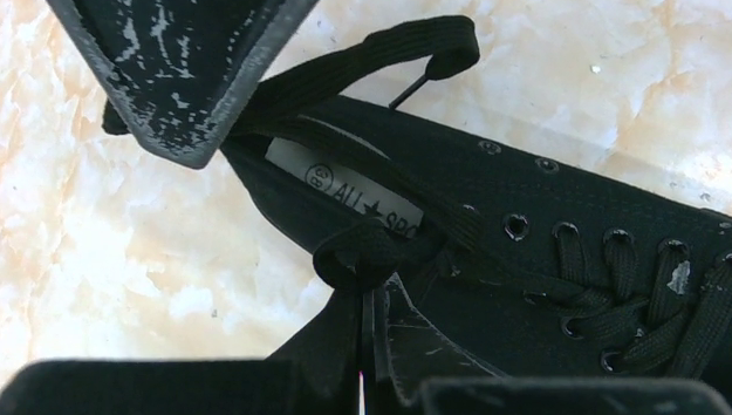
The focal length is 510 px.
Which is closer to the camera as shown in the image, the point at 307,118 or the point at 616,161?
the point at 307,118

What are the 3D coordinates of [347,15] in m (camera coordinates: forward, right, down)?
(0.249, -0.009, -0.094)

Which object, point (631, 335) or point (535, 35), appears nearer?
point (631, 335)

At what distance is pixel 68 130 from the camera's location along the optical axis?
294 millimetres

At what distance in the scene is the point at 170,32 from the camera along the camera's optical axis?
0.251 feet

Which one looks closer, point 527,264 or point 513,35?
point 527,264

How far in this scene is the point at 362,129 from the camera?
0.180m

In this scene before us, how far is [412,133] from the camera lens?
0.178m

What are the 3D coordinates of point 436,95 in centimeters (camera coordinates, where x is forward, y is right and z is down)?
(23.0, 3.2, -5.1)

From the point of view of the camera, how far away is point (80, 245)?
280 millimetres

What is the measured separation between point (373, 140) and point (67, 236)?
205 millimetres

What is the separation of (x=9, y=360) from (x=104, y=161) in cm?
12.6

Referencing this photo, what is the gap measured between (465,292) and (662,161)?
10.3 cm

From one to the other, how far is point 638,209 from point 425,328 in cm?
10.1

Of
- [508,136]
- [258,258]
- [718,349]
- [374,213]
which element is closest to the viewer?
[718,349]

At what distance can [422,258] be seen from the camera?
162mm

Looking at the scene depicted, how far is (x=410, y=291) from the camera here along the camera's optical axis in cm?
16.4

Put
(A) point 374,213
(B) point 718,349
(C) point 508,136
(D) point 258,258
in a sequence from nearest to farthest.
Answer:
(B) point 718,349, (A) point 374,213, (C) point 508,136, (D) point 258,258

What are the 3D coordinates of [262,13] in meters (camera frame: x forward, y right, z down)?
(0.073, -0.015, -0.028)

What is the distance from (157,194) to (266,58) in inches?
8.39

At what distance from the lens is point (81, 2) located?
7.3cm

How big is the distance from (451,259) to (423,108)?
0.094 meters

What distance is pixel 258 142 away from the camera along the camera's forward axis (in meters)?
0.188
